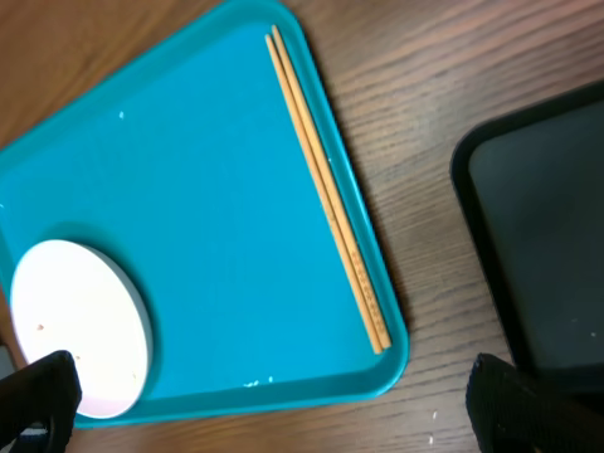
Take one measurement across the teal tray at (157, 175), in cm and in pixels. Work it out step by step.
True size ~ 30.4 cm
Opposite edges: (119, 71), (243, 411)
Size in pixels = sqrt((243 - 119)**2 + (411 - 71)**2) = 362 px
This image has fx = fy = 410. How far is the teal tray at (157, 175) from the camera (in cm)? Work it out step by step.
Depth = focal length * true size / size in pixels = 410 * 30.4 / 362 = 34.4 cm
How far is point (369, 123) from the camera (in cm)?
27.8
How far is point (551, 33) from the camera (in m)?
0.228
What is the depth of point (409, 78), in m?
0.263
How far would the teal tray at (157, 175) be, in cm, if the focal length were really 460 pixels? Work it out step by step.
Depth = focal length * true size / size in pixels = 460 * 30.4 / 362 = 38.6 cm
